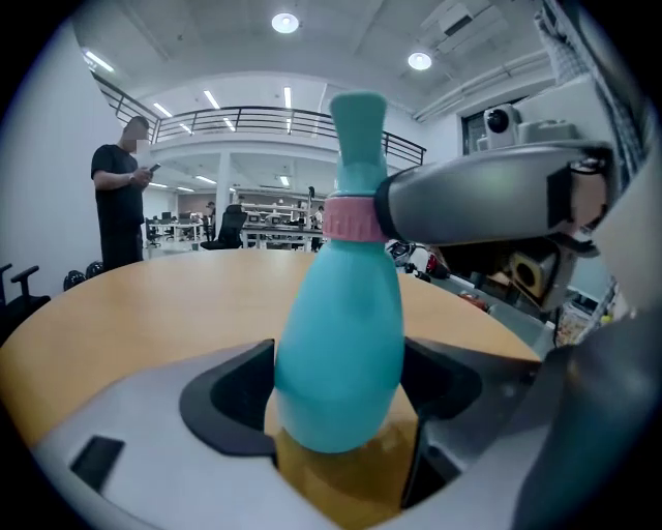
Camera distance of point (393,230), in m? 0.055
